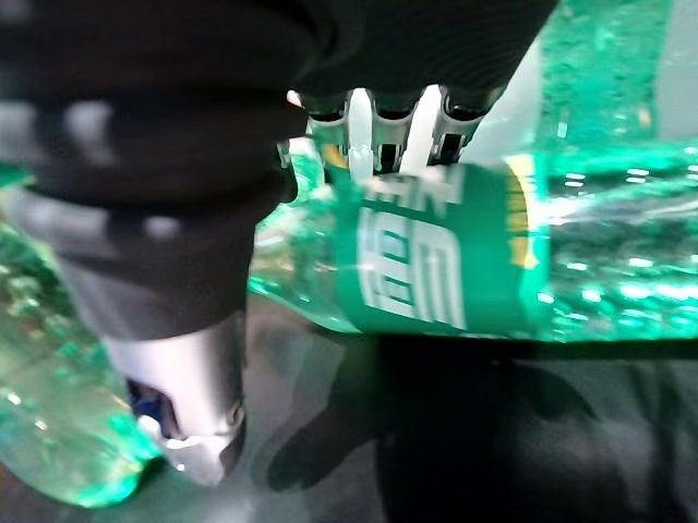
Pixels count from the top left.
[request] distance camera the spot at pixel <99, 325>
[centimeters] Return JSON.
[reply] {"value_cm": 6.2}
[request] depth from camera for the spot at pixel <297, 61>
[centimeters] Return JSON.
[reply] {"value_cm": 5.4}
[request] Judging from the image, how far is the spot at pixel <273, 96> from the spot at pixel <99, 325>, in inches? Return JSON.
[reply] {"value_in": 2.0}
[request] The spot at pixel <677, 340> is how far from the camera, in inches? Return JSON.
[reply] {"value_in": 4.7}
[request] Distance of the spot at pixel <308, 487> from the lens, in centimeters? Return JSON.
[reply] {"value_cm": 13.1}
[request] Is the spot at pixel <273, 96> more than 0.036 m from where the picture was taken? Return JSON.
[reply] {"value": true}
